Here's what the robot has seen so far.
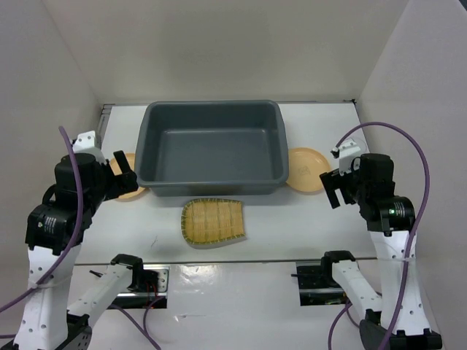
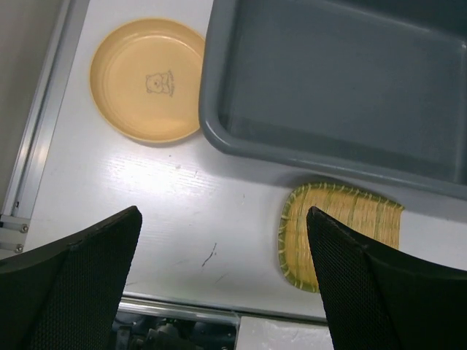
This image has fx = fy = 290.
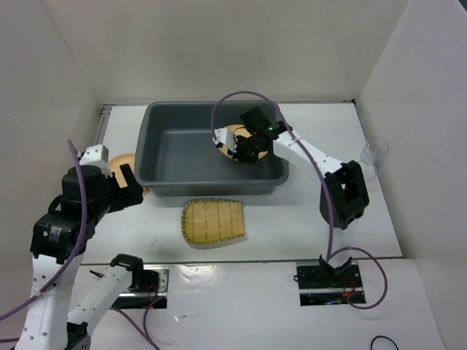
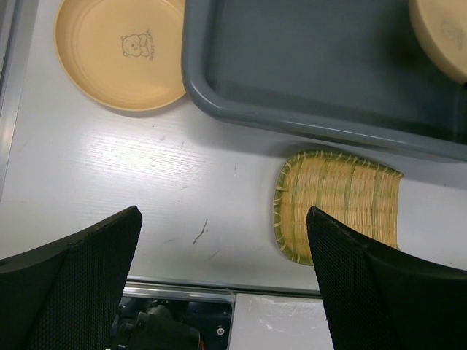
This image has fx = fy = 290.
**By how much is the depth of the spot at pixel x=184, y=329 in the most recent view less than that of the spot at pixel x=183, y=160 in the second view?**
15.6 cm.

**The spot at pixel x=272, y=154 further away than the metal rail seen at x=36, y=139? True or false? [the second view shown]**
False.

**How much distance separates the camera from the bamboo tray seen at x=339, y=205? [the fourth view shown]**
Roughly 44.0 cm.

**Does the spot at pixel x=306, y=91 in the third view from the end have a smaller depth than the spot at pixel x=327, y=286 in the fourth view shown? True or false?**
False.

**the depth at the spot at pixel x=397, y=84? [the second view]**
Roughly 51.5 cm.

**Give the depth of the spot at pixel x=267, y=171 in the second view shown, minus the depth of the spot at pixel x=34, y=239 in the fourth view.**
9.1 cm.

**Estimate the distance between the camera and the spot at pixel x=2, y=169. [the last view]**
Roughly 36.8 cm.

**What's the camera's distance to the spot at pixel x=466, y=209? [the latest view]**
Roughly 49.6 cm.

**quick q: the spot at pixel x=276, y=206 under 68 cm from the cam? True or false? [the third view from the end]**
True.

